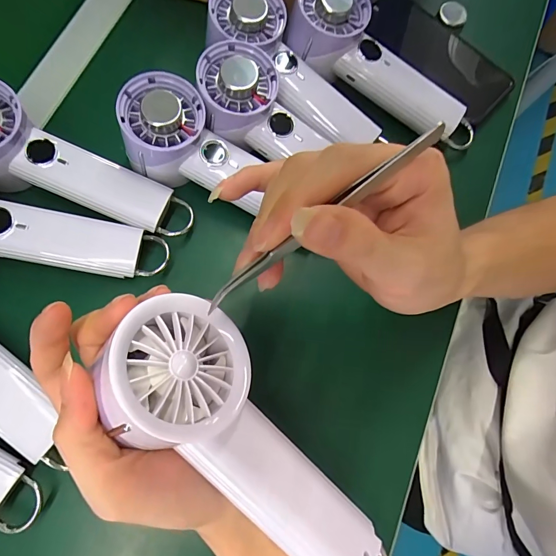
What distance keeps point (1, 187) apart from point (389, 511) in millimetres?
394

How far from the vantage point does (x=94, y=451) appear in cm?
14.4

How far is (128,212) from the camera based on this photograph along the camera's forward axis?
27.6cm

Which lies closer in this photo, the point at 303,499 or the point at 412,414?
the point at 303,499

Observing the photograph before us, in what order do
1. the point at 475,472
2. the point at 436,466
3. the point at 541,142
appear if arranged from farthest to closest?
1. the point at 541,142
2. the point at 436,466
3. the point at 475,472

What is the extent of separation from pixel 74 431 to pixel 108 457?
0.019 metres

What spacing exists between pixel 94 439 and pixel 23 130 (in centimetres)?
24.0

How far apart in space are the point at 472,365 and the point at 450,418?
0.190 feet

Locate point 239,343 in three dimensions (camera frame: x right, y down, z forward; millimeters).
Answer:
(-19, 31, 168)

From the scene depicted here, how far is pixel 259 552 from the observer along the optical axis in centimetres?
18.3

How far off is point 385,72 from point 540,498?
1.144 feet

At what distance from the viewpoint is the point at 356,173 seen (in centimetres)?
14.3

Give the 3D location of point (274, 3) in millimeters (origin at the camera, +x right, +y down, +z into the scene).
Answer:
(-5, -223, 309)

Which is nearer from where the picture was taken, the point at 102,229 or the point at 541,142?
the point at 102,229

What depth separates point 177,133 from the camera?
0.269 metres

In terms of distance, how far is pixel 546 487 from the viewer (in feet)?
0.861

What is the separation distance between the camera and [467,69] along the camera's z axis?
0.871m

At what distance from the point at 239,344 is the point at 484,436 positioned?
30.3cm

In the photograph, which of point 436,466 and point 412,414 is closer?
point 412,414

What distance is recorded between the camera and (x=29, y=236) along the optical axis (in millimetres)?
249

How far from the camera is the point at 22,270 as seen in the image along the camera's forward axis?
0.905 feet

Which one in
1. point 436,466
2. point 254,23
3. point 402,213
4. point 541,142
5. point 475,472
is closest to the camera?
point 402,213

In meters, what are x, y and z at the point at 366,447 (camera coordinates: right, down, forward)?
(0.070, 0.136, 0.293)
